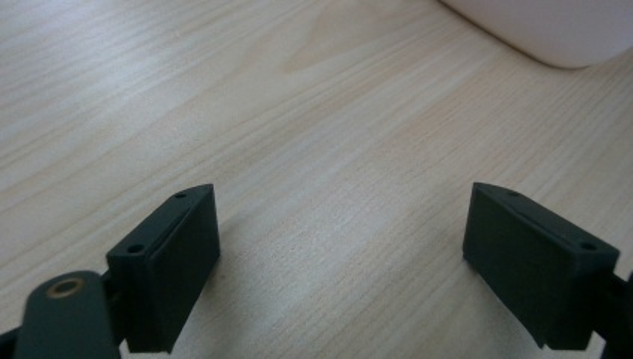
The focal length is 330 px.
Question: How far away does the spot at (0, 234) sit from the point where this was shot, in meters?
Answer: 0.106

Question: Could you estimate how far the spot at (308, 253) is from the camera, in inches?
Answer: 4.1

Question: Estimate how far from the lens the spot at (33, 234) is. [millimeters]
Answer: 106

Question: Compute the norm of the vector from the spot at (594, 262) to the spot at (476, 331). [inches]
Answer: 1.8

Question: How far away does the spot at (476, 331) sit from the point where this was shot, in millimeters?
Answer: 94

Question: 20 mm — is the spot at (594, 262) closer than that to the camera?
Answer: No

